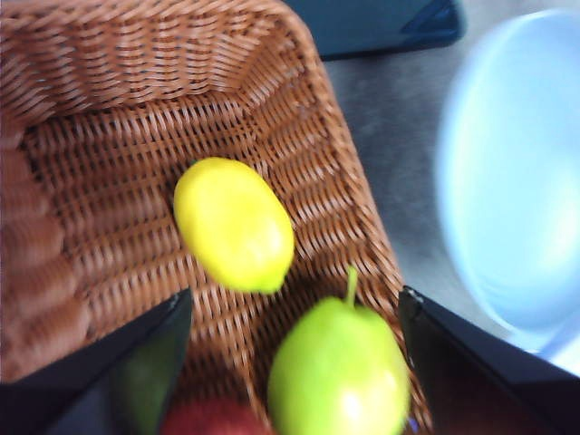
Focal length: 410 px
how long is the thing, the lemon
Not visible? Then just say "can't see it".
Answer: 8.0 cm.
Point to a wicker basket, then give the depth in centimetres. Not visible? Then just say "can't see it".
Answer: <108, 118>, 23.7 cm
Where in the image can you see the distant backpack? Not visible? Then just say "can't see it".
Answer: can't see it
